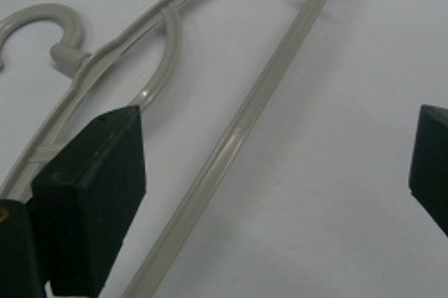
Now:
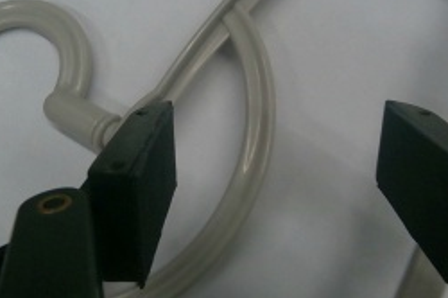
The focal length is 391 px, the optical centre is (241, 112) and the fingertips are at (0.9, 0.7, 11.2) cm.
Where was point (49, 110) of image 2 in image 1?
[53, 52]
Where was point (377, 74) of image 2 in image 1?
[251, 42]
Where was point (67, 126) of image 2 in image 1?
[62, 61]
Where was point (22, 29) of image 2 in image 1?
[45, 20]
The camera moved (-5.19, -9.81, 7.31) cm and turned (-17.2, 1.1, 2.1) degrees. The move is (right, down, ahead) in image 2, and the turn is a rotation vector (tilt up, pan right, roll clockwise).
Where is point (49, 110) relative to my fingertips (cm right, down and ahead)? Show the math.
In image 1: (53, 52)
Lens distortion: small
With the camera's turn undone = (53, 52) rotated by (17.2, -1.1, -2.1) degrees = (20, -71)
Parallax in y = -71 - 110 = -181 px
Pixels from centre = -71 - 112 = -183 px
Depth = (focal length × move down - pixels from centre × move ahead) / parallax = (391 × (-9.81) - (-183) × 7.31) / (-181) = (-3835.71 - (-1337.73)) / (-181) = -2497.98 / (-181) = 13.8 cm
Right of the camera = (x - centre x) × depth / focal length = (49 - 241) × 13.8 / 391 = -6.8 cm
Down from the camera = (y - centre y) × depth / focal length = (110 - 112) × 13.8 / 391 = -0.1 cm
Offset = (right, down, depth) - fingertips = (-6.8, -0.1, 13.8) - (0.9, 0.7, 11.2) = (-7.7, -0.8, 2.6) cm
If I closed now, would that point be between the fingertips? no
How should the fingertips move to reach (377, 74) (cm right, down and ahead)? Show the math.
In image 1: (251, 42)
Lens distortion: small
With the camera's turn undone = (251, 42) rotated by (17.2, -1.1, -2.1) degrees = (239, -90)
Parallax in y = -90 - 74 = -164 px
Pixels from centre = -90 - 112 = -202 px
Depth = (focal length × move down - pixels from centre × move ahead) / parallax = (391 × (-9.81) - (-202) × 7.31) / (-164) = (-3835.71 - (-1476.62)) / (-164) = -2359.09 / (-164) = 14.4 cm
Right of the camera = (x - centre x) × depth / focal length = (377 - 241) × 14.4 / 391 = 5.0 cm
Down from the camera = (y - centre y) × depth / focal length = (74 - 112) × 14.4 / 391 = -1.4 cm
Offset = (right, down, depth) - fingertips = (5.0, -1.4, 14.4) - (0.9, 0.7, 11.2) = (4.1, -2.1, 3.2) cm
If I closed now, would that point be between the fingertips? no
